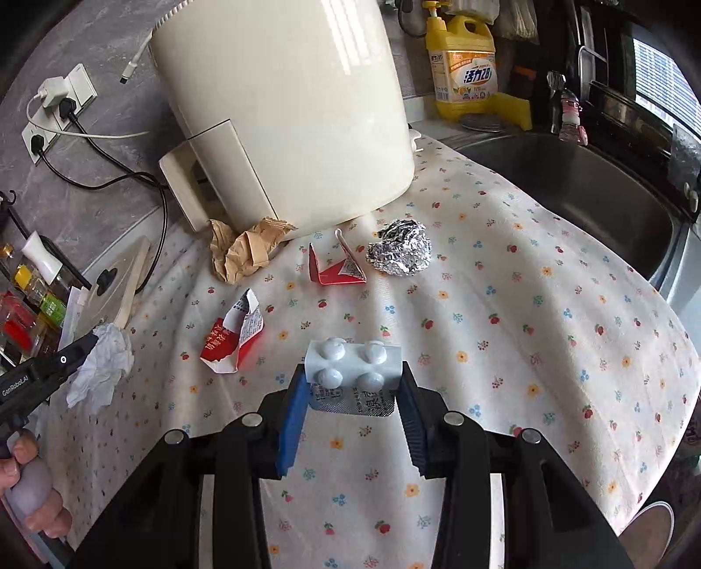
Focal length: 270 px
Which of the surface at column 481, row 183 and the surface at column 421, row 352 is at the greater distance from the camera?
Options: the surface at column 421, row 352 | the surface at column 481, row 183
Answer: the surface at column 481, row 183
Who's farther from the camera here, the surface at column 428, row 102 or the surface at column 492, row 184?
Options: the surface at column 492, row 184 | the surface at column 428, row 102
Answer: the surface at column 428, row 102
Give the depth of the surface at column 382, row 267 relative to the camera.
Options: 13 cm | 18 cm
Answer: 18 cm
